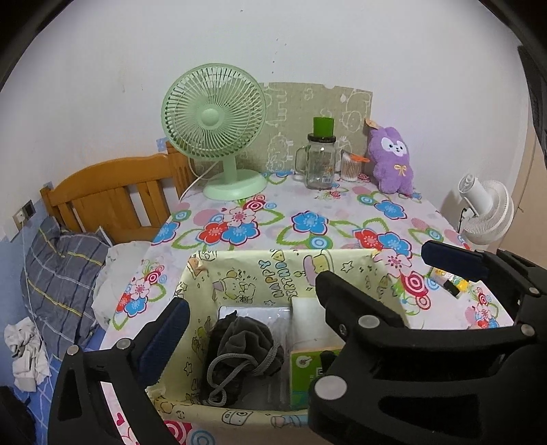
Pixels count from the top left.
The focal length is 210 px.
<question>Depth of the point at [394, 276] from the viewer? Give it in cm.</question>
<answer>29.7</answer>
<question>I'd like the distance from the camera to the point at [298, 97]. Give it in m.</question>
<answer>0.506</answer>
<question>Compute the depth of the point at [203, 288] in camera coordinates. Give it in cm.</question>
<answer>21.1</answer>
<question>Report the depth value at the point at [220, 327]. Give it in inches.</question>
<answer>8.3</answer>
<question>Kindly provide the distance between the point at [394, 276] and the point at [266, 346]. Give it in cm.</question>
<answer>23.8</answer>
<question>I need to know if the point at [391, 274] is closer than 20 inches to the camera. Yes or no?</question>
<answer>Yes</answer>
